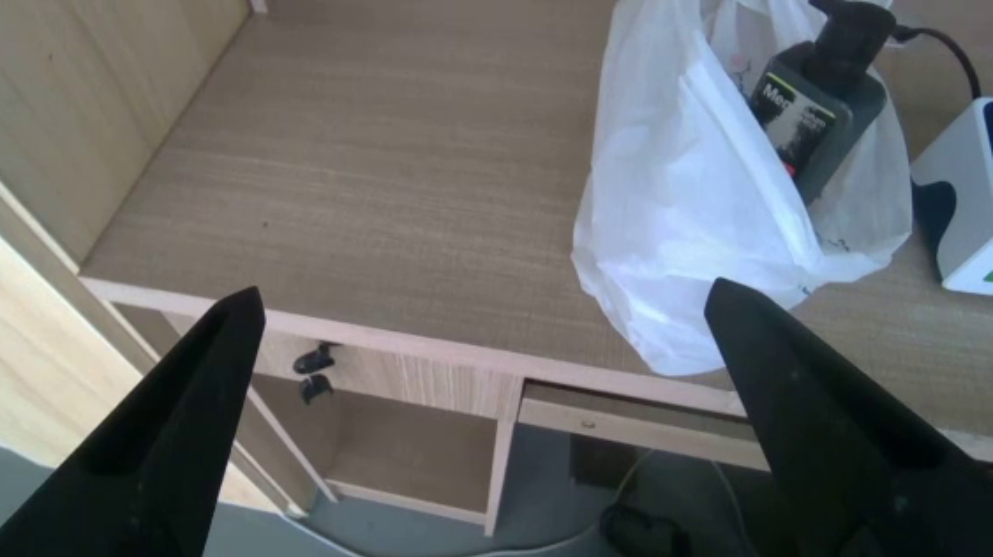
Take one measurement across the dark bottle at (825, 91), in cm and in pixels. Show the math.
True size ≈ 6.5 cm
Edges: (774, 58), (871, 122)
Size in pixels = √((871 − 774)² + (122 − 58)²) = 116 px
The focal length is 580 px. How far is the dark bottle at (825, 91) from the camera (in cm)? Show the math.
Depth = focal length × true size ÷ size in pixels = 580 × 6.5 ÷ 116 = 32.5 cm
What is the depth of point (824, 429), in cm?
9.0
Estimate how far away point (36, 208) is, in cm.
34.0
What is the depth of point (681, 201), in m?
0.26
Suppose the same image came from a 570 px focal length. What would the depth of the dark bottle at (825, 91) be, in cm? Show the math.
Depth = focal length × true size ÷ size in pixels = 570 × 6.5 ÷ 116 = 31.9 cm
